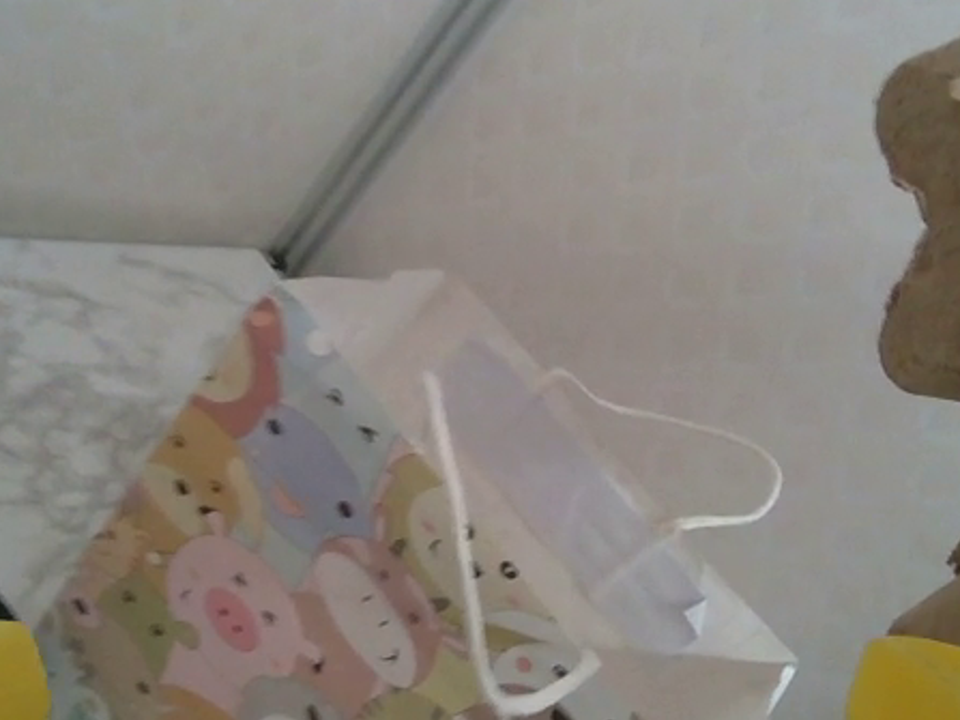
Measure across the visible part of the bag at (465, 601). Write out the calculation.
True size ≈ 27.8 cm
Edges: (61, 601), (739, 601)
Size in pixels = 739 − 61 = 678 px
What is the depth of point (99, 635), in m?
0.348
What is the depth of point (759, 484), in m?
0.678
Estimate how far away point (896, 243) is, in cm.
60.5
